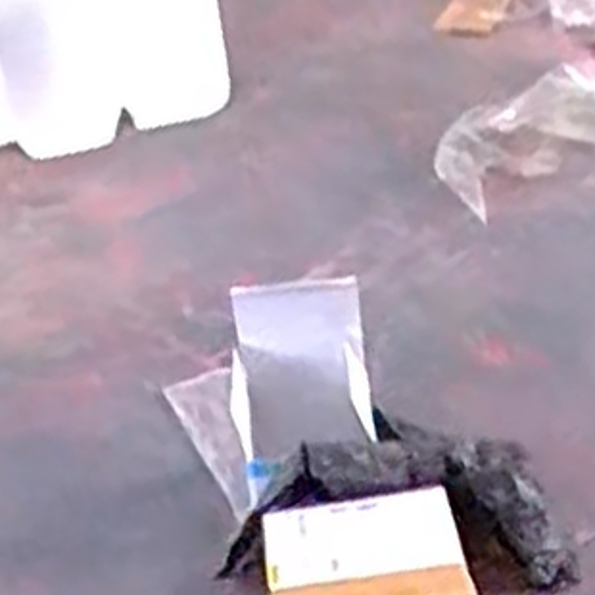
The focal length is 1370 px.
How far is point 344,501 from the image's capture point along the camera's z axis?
96.9 centimetres

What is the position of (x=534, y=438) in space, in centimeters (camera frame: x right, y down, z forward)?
(18.7, 11.1, 106.7)

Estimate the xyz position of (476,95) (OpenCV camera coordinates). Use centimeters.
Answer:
(19.8, -22.2, 152.0)

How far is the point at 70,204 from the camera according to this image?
150.3 centimetres

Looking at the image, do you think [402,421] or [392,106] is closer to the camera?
[402,421]

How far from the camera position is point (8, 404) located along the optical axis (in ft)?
4.152

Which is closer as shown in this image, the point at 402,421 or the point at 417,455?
the point at 417,455

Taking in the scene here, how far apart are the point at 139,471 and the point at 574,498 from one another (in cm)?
36.1

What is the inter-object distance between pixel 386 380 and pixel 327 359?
73 mm

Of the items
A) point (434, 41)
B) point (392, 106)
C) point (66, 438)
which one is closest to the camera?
point (66, 438)

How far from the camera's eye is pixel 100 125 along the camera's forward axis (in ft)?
5.217

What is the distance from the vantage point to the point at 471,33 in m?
1.665

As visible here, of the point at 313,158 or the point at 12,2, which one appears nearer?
the point at 313,158

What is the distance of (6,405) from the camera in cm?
126.3

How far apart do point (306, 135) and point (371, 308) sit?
0.299 meters

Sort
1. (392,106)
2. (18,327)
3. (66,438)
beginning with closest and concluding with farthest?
(66,438)
(18,327)
(392,106)

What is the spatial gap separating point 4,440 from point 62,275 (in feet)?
0.699

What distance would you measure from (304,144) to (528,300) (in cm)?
31.6

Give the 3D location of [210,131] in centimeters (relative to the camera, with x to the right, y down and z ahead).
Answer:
(-9.6, -18.2, 154.4)

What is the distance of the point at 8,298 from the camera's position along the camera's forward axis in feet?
4.441

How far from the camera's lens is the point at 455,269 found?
4.122 ft

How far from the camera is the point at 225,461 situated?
1154 mm

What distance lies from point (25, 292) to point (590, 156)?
587 mm
